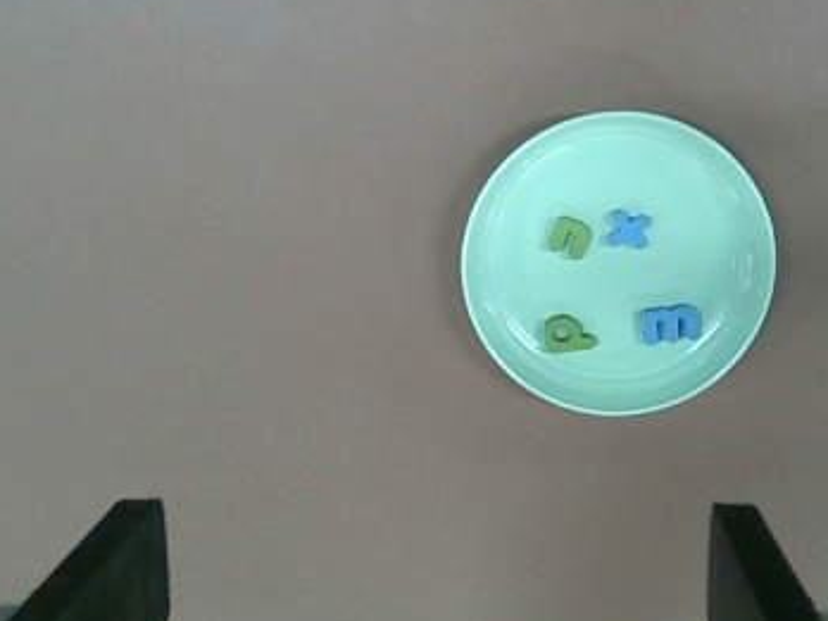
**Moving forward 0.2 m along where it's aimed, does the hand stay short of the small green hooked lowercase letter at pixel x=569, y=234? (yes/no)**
yes

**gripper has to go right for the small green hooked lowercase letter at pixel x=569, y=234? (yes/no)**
yes

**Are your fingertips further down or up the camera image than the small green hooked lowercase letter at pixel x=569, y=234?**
down

